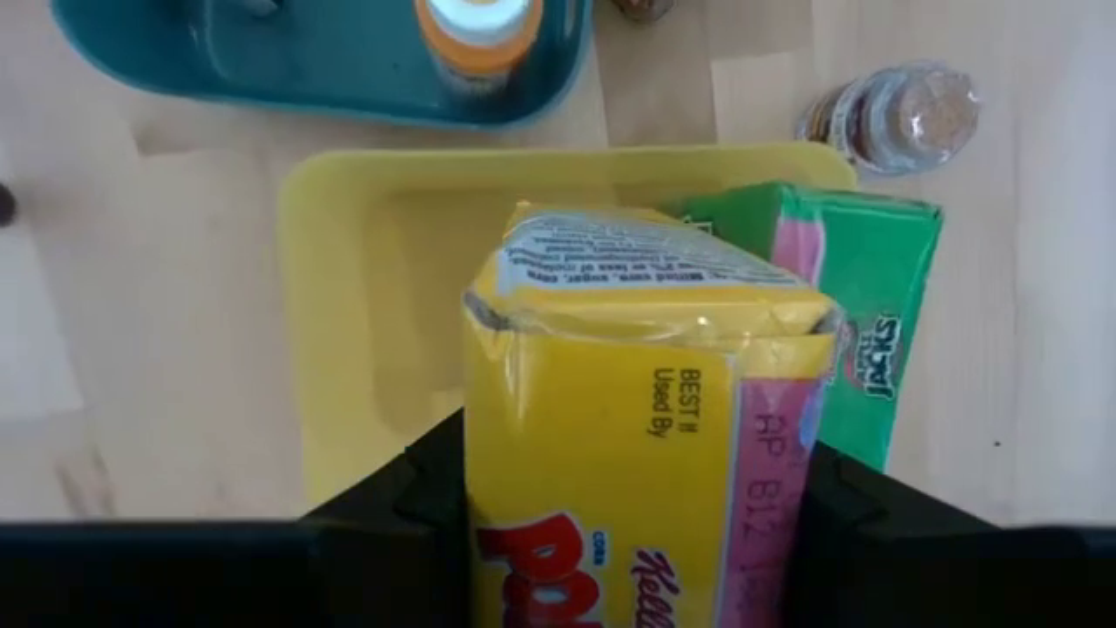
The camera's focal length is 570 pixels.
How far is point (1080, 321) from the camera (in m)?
0.277
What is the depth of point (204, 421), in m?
0.241
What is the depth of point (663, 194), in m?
0.240
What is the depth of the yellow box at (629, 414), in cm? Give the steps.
Physical span: about 3.9 cm
Edges: (466, 414), (816, 414)
Span in the image = 816 - 466 = 350 px
Depth = focal length * physical span / span in the image = 570 * 3.9 / 350 = 6.4 cm
